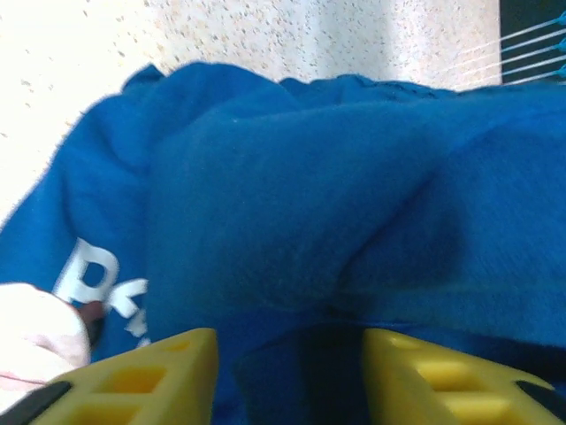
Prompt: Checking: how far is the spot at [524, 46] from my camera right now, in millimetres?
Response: 528mm

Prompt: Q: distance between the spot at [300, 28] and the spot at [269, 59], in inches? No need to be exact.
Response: 2in

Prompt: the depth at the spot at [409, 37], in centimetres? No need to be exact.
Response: 39cm

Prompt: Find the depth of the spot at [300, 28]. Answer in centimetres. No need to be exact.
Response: 29cm

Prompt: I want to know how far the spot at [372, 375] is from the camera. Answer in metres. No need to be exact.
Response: 0.08m

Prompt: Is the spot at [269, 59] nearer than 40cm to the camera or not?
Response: Yes

